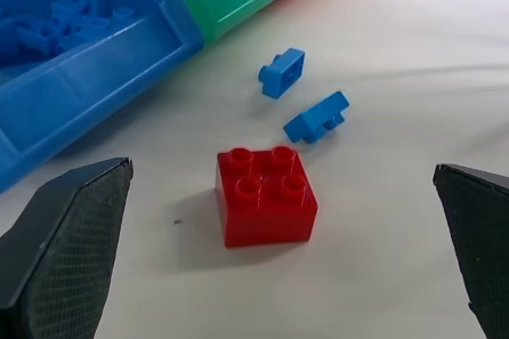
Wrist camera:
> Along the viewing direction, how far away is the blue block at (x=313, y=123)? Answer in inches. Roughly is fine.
Approximately 8 inches.
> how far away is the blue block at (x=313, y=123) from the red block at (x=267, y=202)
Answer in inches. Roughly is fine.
Approximately 2 inches.
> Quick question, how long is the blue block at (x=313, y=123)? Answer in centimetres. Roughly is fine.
Approximately 3 centimetres.
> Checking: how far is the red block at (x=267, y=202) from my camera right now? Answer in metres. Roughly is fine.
Approximately 0.16 metres.
